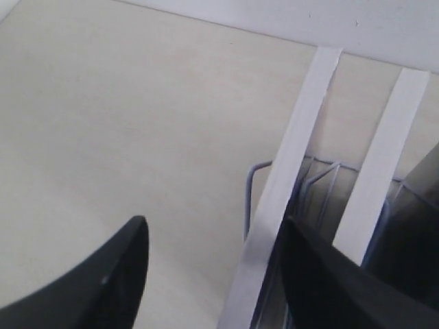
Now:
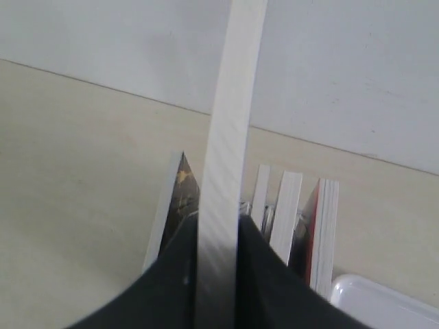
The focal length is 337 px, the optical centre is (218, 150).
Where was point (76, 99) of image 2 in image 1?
[130, 24]
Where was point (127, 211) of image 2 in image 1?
[188, 169]
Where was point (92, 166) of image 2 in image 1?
[145, 108]
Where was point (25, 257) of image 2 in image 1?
[61, 217]
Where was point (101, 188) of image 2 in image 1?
[156, 136]
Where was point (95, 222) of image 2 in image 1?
[146, 180]
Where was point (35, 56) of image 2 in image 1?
out of view
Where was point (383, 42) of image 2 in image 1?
out of view
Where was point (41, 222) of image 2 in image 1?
[82, 174]
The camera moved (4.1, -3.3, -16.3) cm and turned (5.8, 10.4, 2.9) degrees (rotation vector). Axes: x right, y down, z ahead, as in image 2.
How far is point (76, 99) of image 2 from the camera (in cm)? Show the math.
Match in image 1: (130, 24)
Lens distortion: small
With the camera's turn undone = (130, 24) rotated by (-5.8, -10.4, -2.9) degrees = (59, 61)
Shift in y = 61 - 99 = -38 px
Pixels from centre = 61 - 150 = -89 px
Depth = (focal length * move down - pixels from centre * move ahead) / shift = (337 * (-3.3) - (-89) * (-16.3)) / (-38) = (-1112.1 - 1450.7) / (-38) = -2562.8 / (-38) = 67.4 cm
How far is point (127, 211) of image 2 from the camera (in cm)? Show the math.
Match in image 1: (188, 169)
Lens distortion: small
With the camera's turn undone = (188, 169) rotated by (-5.8, -10.4, -2.9) degrees = (126, 208)
Shift in y = 208 - 211 = -3 px, too small to triangulate
Estimated depth ≈ 54.2 cm
